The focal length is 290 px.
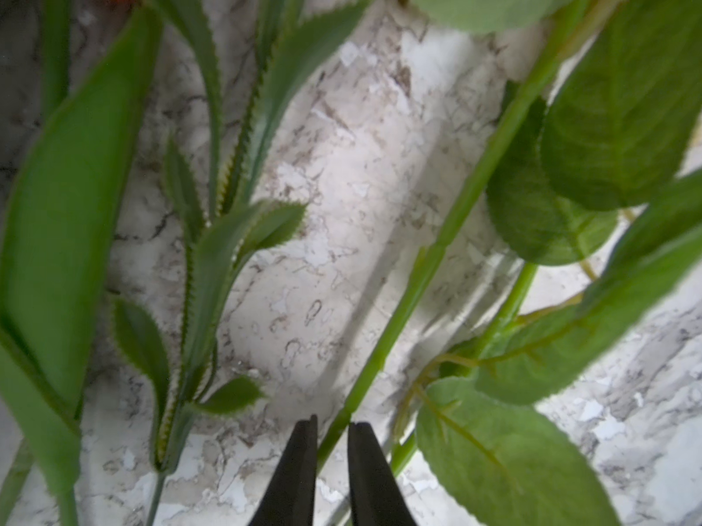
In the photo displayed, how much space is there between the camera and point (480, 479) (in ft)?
0.26

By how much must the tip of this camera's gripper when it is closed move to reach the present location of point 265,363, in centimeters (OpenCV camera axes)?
(-2.4, -1.9, 0.6)

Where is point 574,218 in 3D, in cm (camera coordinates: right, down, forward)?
(6.2, -1.1, 8.6)

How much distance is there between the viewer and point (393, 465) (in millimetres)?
110

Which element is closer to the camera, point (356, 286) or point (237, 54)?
point (237, 54)

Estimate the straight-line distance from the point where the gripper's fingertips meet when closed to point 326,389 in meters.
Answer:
0.01

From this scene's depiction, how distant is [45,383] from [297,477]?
0.229 feet

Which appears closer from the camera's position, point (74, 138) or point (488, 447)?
point (74, 138)

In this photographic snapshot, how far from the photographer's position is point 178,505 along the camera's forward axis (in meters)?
0.10

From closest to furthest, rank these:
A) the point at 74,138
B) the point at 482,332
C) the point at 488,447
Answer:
1. the point at 74,138
2. the point at 488,447
3. the point at 482,332

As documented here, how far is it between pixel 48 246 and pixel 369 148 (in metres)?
0.09

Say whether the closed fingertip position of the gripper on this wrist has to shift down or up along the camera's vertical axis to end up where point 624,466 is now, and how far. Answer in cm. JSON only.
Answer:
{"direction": "down", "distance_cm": 2.9}

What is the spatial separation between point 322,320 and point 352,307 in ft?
0.04

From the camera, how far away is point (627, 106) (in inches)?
2.58

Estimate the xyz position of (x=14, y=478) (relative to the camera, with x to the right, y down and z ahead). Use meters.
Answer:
(-0.117, 0.070, 0.093)

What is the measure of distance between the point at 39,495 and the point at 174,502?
0.150 ft

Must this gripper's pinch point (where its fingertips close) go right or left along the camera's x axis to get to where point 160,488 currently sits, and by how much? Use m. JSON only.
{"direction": "left", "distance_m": 0.063}

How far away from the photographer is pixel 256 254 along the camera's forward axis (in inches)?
3.64

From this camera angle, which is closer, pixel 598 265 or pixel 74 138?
pixel 74 138

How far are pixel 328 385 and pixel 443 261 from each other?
5.8 centimetres

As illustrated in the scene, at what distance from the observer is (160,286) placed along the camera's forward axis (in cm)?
8.9

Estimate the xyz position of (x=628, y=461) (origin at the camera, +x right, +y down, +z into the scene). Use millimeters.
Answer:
(117, 79, 131)

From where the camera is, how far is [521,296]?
0.345 ft

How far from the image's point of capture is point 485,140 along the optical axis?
97 millimetres

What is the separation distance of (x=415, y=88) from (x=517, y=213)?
4.7 cm

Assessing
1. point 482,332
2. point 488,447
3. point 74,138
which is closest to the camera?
point 74,138

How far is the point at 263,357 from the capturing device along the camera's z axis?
0.10 metres
